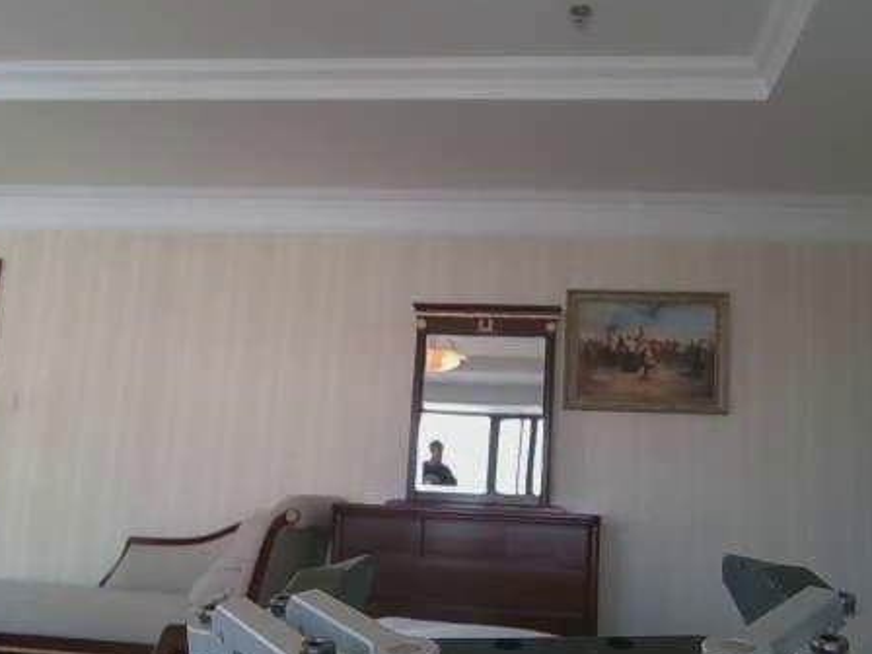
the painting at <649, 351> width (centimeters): 79
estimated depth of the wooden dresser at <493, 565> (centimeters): 331
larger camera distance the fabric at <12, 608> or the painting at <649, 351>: painting
